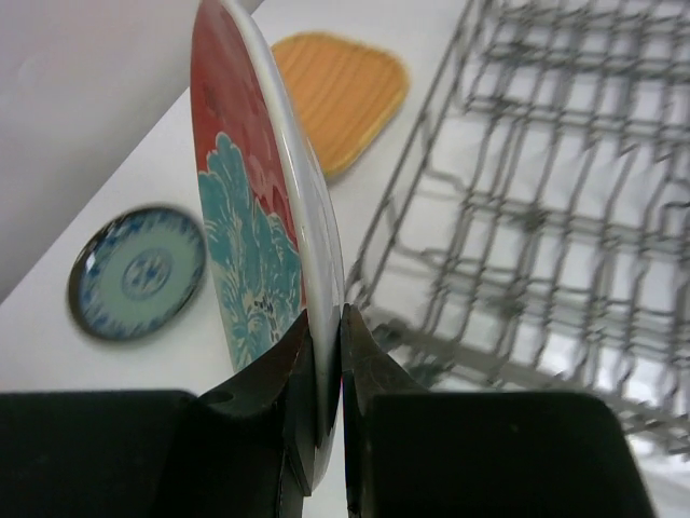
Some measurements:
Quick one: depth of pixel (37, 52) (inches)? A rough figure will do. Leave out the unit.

17

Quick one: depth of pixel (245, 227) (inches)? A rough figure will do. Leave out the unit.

8

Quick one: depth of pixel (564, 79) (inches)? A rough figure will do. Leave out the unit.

17

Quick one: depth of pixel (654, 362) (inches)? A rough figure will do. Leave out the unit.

12

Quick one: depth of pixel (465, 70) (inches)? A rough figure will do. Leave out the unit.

18

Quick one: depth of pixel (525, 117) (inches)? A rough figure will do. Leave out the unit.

17

